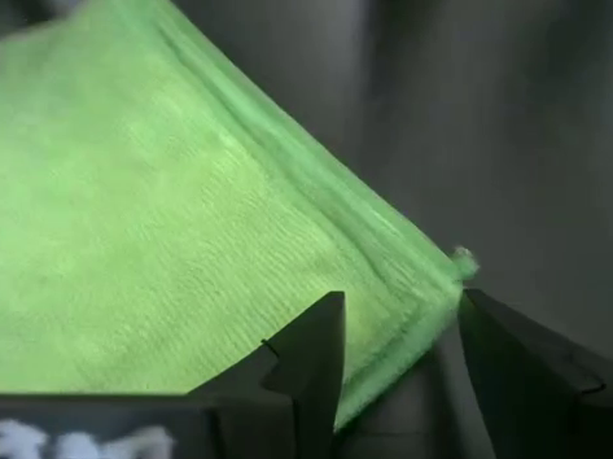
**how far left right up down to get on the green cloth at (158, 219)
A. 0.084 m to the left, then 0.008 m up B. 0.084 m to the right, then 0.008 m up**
A

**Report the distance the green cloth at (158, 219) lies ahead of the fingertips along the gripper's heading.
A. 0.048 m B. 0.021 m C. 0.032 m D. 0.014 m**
A

